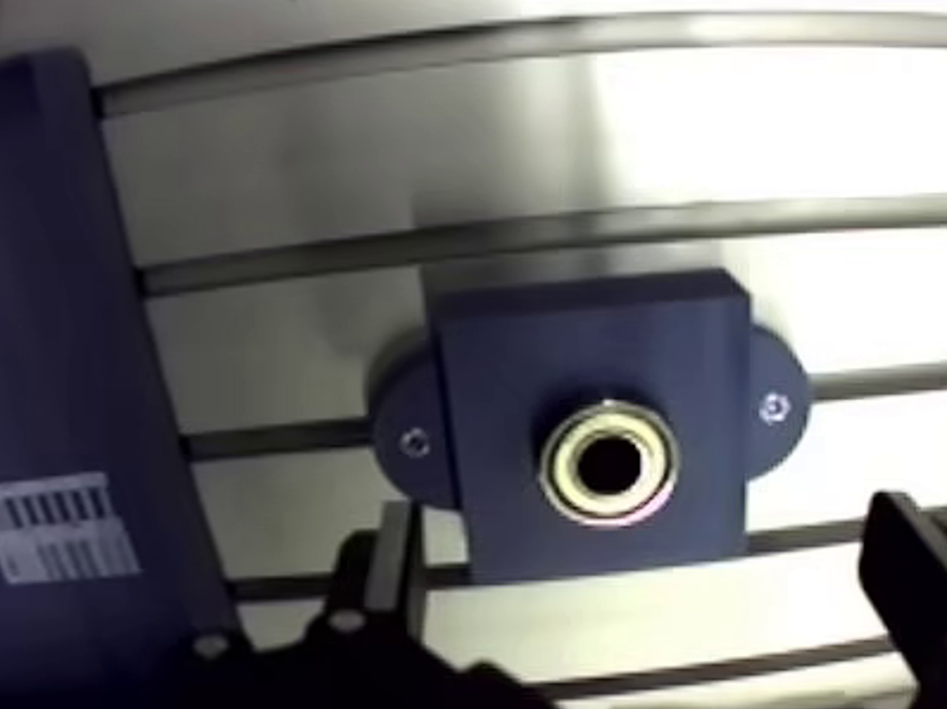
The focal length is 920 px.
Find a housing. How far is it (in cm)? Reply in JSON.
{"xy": [508, 412], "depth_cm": 22.0}
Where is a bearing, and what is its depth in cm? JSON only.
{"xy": [607, 469], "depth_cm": 22.5}
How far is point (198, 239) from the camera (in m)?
0.23
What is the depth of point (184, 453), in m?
0.25
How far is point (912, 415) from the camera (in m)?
0.25
